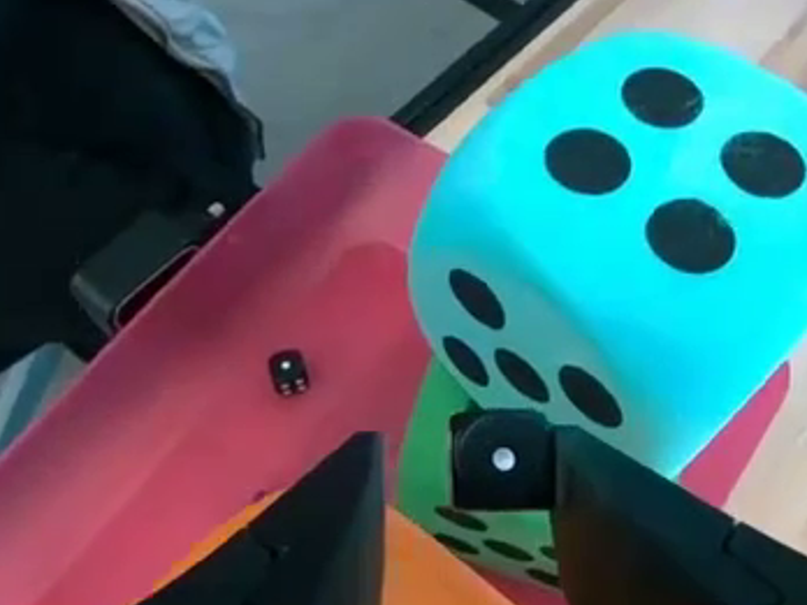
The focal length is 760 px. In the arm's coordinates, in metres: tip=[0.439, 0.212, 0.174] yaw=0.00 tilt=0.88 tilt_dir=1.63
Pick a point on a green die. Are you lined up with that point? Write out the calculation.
Green die: at (502, 541)
Where the gripper would land if it went straight down: (481, 473)
Offset right in the picture ~ 0.010 m
Offset up in the picture ~ 0.024 m, ignoring height (the point only appears below the landing spot because of the viewpoint)
Picture right, in the arm's axes = (cos(yaw), sin(yaw)) = (cos(0.00), sin(0.00)) = (1.000, 0.000)
Picture up, in the arm's axes = (-sin(yaw), cos(yaw)) = (0.000, 1.000)
Move = offset right * picture right + offset up * picture up = 0.010 * (1.000, 0.000) + 0.024 * (0.000, 1.000) = (0.010, 0.024) m
New position = tip + move = (0.439, 0.212) + (0.010, 0.024) = (0.449, 0.236) m
Length of the move = sqrt(0.010**2 + 0.024**2) = 0.026 m
Lined up (within 0.02 m)? 0.026 >= 0.02, so no
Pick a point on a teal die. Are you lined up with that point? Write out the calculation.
Teal die: at (652, 223)
Where the gripper would land if it went straight down: (481, 473)
Offset right in the picture ~ 0.036 m
Offset up in the picture ~ 0.055 m
Picture right, in the arm's axes = (cos(yaw), sin(yaw)) = (cos(0.00), sin(0.00)) = (1.000, 0.000)
Picture up, in the arm's axes = (-sin(yaw), cos(yaw)) = (0.000, 1.000)
Move = offset right * picture right + offset up * picture up = 0.036 * (1.000, 0.000) + 0.055 * (0.000, 1.000) = (0.036, 0.055) m
New position = tip + move = (0.439, 0.212) + (0.036, 0.055) = (0.475, 0.267) m
Length of the move = sqrt(0.036**2 + 0.055**2) = 0.066 m
Lined up (within 0.02 m)? 0.066 >= 0.02, so no
